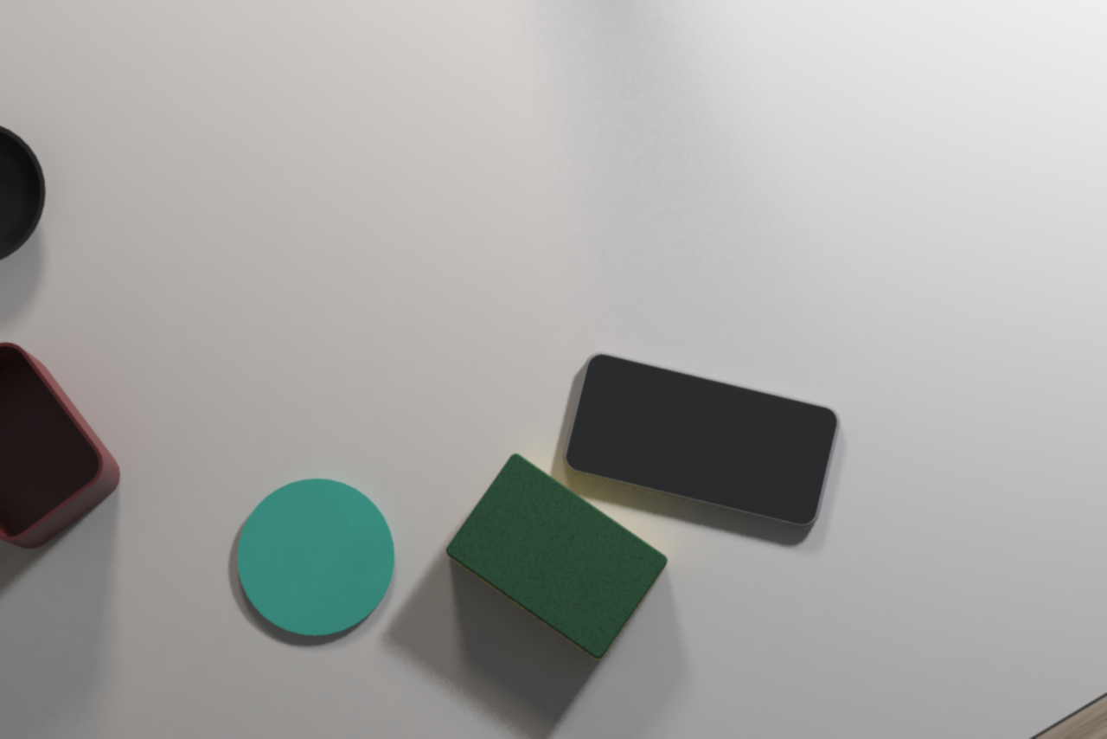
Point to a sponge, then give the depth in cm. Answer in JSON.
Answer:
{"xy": [556, 556], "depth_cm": 159.7}

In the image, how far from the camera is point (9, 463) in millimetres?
1637

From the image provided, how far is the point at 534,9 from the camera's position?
1674mm

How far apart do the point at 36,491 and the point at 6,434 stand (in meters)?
0.037

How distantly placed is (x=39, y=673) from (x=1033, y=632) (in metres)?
0.567

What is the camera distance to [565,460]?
1.629 m

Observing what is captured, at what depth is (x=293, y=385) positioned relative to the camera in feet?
5.396

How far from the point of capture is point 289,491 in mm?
1632

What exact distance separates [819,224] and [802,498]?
161mm

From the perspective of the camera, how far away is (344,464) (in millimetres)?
1638

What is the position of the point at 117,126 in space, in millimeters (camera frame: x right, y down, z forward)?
(-256, -142, 1667)

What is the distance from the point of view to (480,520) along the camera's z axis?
1601mm

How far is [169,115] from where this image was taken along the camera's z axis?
166.8 centimetres

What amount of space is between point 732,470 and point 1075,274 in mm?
230

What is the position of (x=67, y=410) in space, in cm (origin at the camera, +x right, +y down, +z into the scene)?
(-27.0, 2.3, 158.5)
